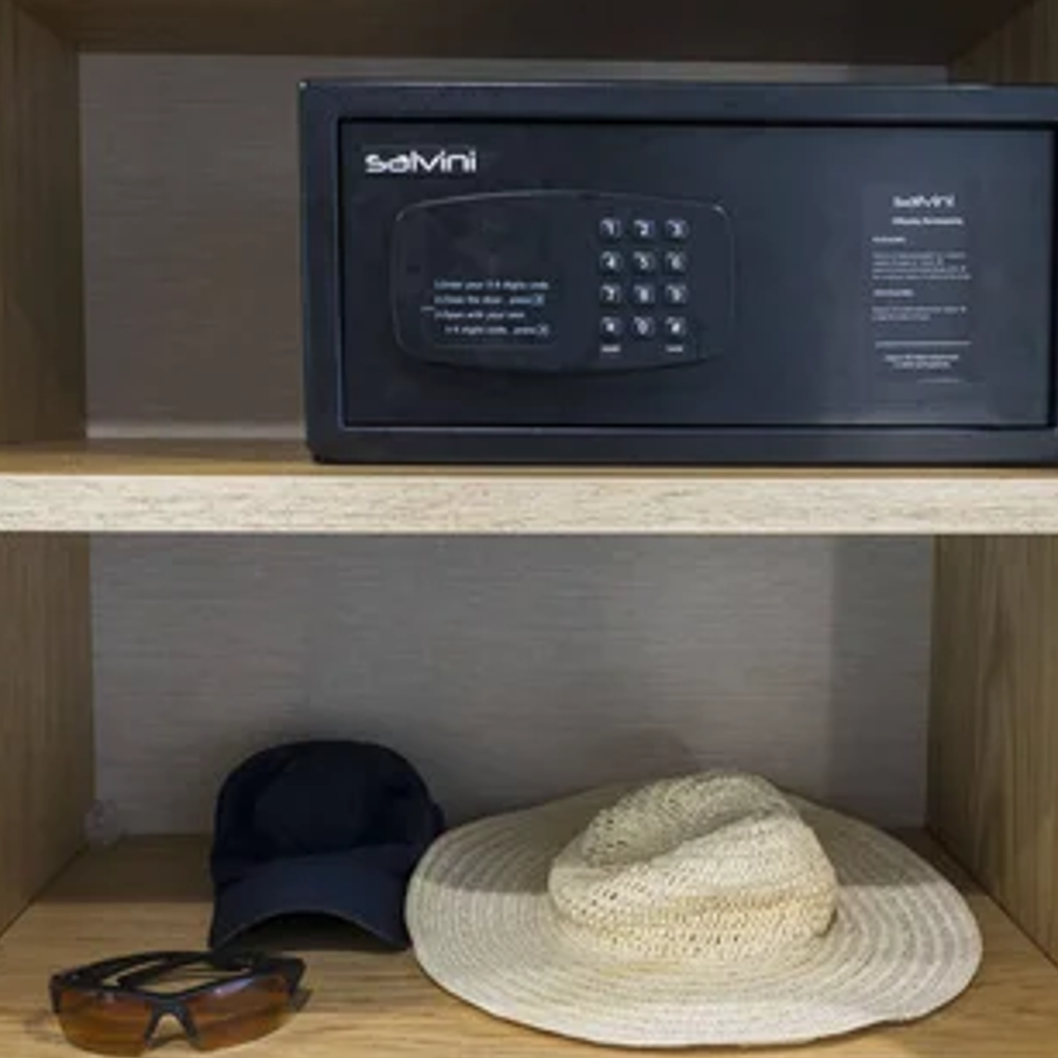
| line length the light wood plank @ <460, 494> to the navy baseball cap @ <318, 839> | 18.5 in |
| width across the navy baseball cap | 6.5 in |
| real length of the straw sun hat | 14.4 in |
